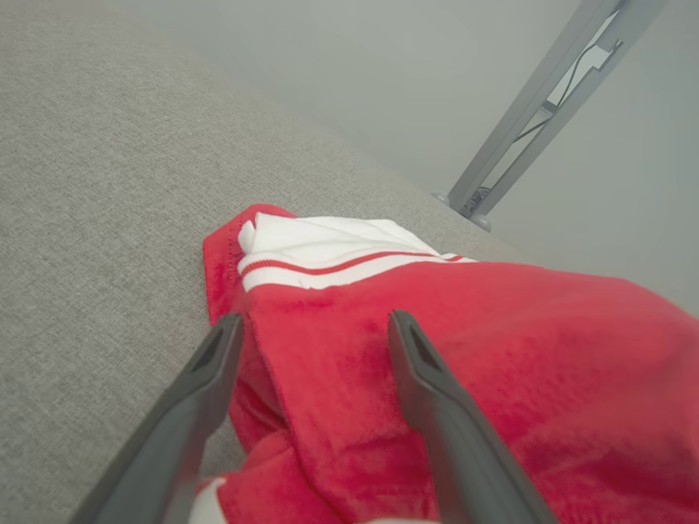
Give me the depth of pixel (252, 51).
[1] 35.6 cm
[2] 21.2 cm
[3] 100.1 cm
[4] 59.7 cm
4
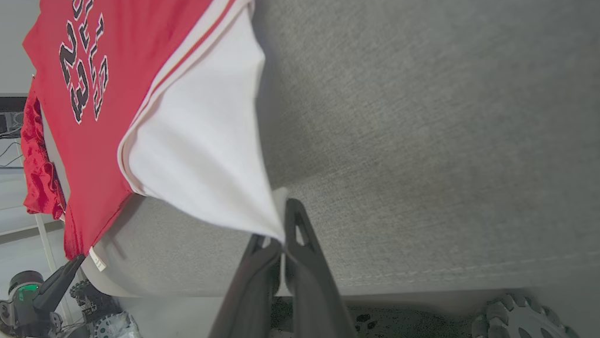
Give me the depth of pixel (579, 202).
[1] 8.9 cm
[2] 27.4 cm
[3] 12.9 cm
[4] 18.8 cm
1
